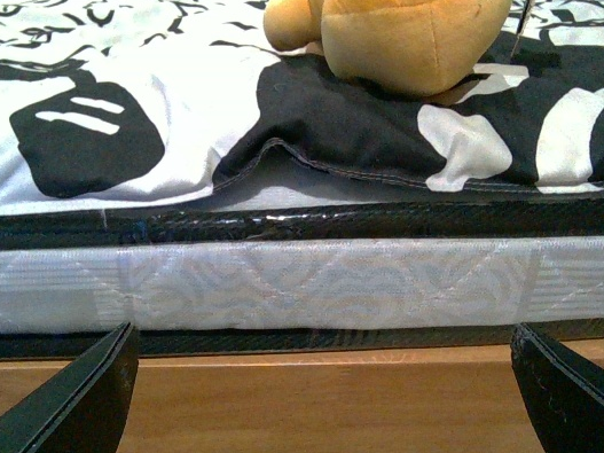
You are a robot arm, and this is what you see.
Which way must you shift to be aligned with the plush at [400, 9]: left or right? Right.
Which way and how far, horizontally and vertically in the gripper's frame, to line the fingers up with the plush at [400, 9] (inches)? 1.8 inches right; 2.2 inches up.
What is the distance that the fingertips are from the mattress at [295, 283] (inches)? 5.4 inches.
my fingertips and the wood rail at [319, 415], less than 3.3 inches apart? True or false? False.
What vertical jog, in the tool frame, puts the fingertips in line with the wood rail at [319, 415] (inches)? 5.9 inches down.
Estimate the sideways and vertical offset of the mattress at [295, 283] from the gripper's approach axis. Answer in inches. 0.1 inches left; 2.7 inches down.
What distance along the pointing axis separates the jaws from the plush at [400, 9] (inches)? 6.3 inches.
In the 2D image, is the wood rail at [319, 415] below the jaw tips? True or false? True.
